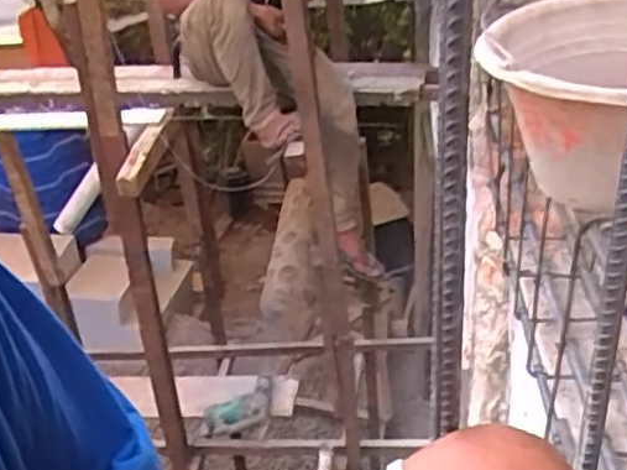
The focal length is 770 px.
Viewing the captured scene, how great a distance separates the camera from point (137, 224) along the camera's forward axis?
7.238 ft

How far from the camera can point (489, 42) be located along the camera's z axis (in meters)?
0.787

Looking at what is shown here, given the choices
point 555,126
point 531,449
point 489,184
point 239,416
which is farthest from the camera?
point 239,416

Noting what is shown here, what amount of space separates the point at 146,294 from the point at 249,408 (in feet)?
2.308

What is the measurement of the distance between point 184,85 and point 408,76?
2.350 feet

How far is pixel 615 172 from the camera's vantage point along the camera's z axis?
72.5 cm

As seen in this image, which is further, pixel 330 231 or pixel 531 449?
pixel 330 231

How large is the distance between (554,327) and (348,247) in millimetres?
1409

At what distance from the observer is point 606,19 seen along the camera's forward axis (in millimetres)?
827

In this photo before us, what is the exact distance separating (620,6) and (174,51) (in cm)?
193.5

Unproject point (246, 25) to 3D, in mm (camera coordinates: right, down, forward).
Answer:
(-178, -562, 2115)

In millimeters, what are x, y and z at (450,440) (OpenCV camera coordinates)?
(90, 135, 493)

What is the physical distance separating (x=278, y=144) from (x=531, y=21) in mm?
1436

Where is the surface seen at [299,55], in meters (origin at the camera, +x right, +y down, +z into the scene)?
(-0.034, -0.471, 2.054)

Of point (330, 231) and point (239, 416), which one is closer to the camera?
point (330, 231)

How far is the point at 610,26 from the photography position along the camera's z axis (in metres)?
0.831

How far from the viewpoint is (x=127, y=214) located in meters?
2.182

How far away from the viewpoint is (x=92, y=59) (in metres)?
2.002

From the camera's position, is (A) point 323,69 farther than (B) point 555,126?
Yes

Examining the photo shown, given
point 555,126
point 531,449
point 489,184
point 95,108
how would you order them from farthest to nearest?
point 95,108, point 489,184, point 555,126, point 531,449

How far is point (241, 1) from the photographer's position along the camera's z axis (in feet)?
6.922

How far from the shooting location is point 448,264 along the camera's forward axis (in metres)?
0.457

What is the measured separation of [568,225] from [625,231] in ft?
2.215
